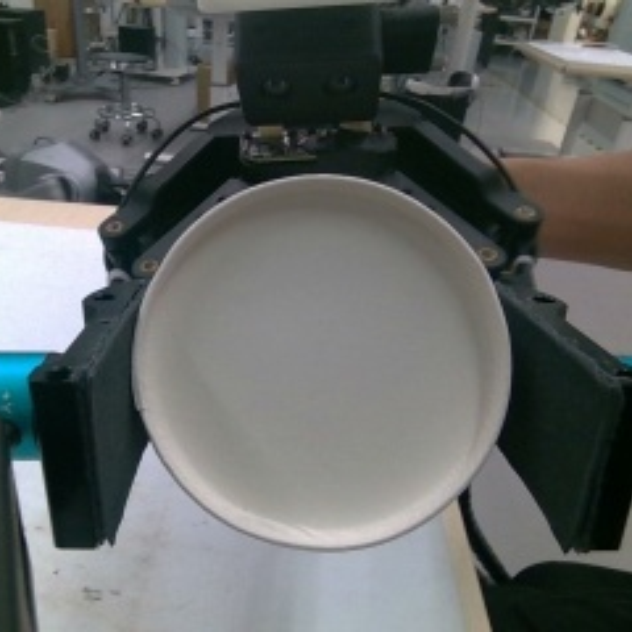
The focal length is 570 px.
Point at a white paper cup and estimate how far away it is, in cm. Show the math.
Pixel: (322, 343)
Edge pixels: (135, 363), (509, 363)
Span in pixels = 509 - 135 = 374 px
Physical span ≈ 5.3 cm
Depth = focal length · physical span / span in pixels = 570 · 5.3 / 374 = 8.1 cm
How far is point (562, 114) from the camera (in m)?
3.674
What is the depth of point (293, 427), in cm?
8.1
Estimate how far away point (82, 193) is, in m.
1.987
